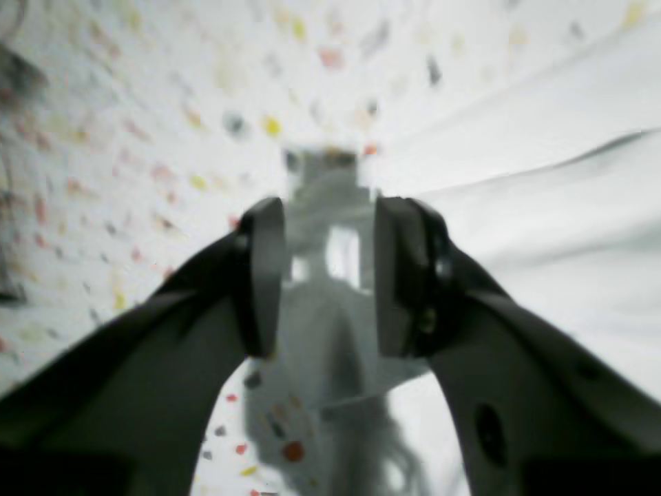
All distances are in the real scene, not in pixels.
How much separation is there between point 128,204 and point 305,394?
0.559ft

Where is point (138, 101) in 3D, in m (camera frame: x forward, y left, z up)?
(0.250, 0.127, 0.096)

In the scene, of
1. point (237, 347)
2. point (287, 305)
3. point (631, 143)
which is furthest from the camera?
point (287, 305)

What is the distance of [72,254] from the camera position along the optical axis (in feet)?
0.89

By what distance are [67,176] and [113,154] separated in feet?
0.15

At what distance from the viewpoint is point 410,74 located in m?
0.19

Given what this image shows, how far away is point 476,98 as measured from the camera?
0.18 meters

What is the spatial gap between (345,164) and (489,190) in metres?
0.07

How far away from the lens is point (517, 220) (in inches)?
6.66

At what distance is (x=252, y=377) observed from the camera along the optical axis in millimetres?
225

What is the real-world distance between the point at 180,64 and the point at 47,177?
0.456ft

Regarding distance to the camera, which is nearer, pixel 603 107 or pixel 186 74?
pixel 603 107

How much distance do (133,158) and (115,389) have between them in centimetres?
23.4

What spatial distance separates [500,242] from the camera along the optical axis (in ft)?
0.56

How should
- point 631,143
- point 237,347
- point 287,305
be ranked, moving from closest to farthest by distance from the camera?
point 237,347, point 631,143, point 287,305

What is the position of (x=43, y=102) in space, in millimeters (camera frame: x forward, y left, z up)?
(282, 213, 108)

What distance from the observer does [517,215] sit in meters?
0.17

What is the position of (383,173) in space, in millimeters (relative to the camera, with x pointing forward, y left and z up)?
(192, -27, 38)

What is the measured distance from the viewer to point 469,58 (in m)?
0.18

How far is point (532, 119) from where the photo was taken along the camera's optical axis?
0.547ft

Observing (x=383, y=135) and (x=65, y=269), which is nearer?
(x=383, y=135)

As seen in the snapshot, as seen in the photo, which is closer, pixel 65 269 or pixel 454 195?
pixel 454 195

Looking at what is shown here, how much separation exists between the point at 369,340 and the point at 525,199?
104 millimetres
